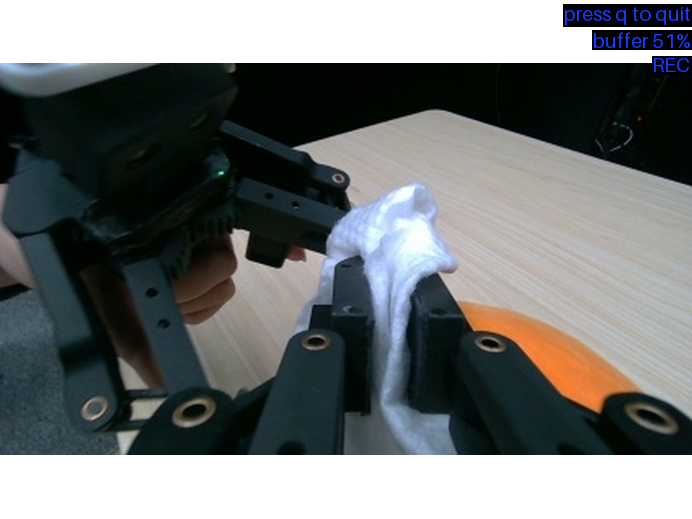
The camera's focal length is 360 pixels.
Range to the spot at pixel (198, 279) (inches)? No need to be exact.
6
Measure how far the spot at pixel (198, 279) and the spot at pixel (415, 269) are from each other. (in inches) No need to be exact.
5
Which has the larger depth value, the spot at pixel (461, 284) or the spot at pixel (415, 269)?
spot at pixel (461, 284)
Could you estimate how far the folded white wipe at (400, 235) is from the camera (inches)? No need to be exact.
3
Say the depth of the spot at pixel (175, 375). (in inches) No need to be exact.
4
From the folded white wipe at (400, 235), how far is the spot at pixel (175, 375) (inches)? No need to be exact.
3
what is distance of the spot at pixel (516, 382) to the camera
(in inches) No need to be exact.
2
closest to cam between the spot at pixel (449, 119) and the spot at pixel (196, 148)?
spot at pixel (196, 148)
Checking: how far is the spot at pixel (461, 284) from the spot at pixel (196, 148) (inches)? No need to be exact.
9
